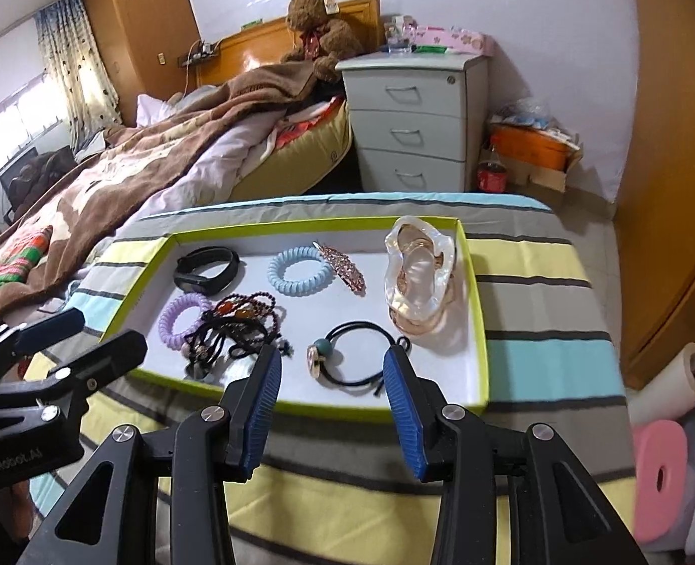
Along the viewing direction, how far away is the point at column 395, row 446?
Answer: The point at column 395, row 446 sits about 15.3 centimeters away.
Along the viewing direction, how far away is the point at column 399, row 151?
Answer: The point at column 399, row 151 sits about 92.3 centimeters away.
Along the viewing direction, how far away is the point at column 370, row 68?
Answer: The point at column 370, row 68 sits about 75.1 centimeters away.
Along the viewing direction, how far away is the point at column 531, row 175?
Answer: The point at column 531, row 175 sits about 87.9 centimeters away.
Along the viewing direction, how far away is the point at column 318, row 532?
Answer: The point at column 318, row 532 sits about 12.3 centimeters away.
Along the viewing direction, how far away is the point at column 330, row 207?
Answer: The point at column 330, row 207 sits about 32.3 centimeters away.
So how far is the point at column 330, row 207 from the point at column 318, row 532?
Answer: roughly 29.1 centimeters
